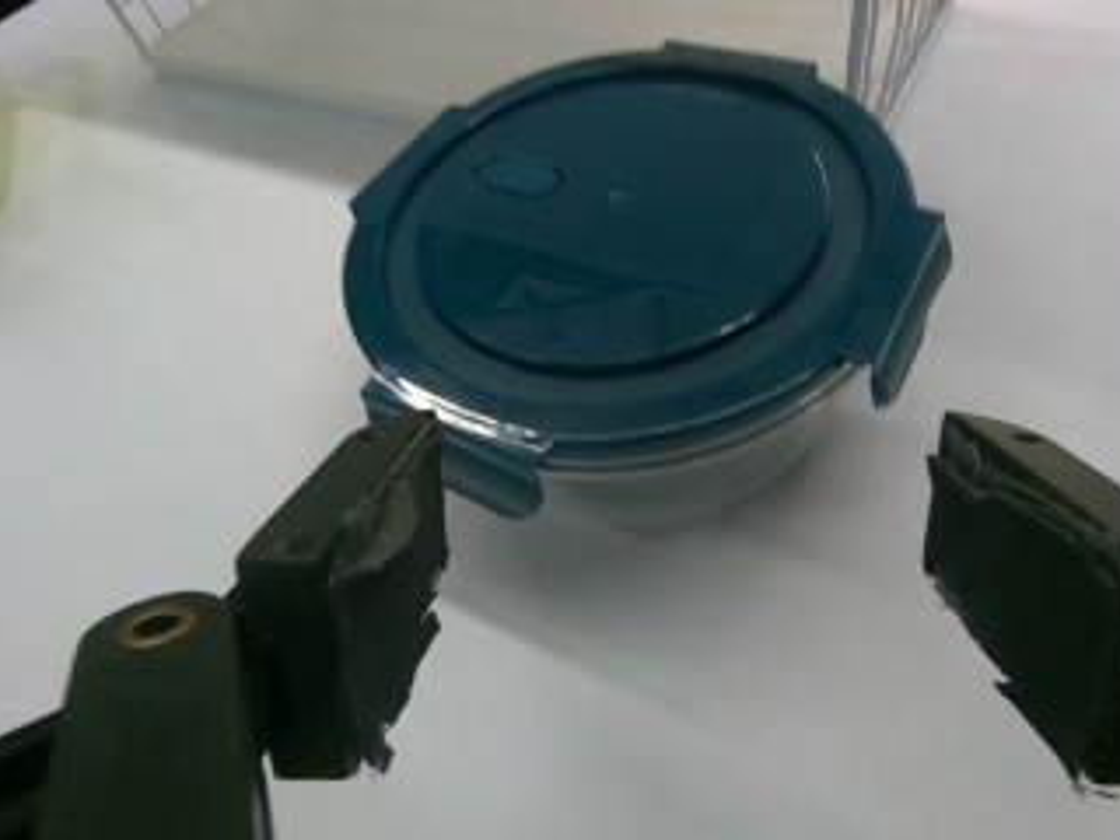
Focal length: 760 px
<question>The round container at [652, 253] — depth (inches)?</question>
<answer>7.5</answer>
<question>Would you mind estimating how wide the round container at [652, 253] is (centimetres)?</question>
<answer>14.4</answer>
